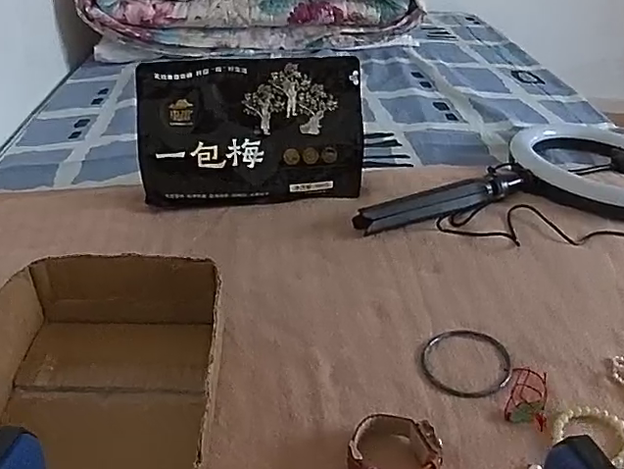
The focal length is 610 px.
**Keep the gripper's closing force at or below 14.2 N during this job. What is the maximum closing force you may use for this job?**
The maximum closing force is 14.2 N.

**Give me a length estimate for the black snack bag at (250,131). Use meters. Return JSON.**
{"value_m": 0.234}

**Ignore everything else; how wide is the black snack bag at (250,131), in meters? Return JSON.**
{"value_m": 0.152}

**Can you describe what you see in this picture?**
A black bag with Chinese writing, a ring light on a tripod, an open cardboard box, a watch and some bracelets lie on a bed with a brownish cover.

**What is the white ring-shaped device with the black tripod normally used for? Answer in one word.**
Lighting

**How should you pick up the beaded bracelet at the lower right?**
Grip it gently so that you don't snap the string or scatter the beads.

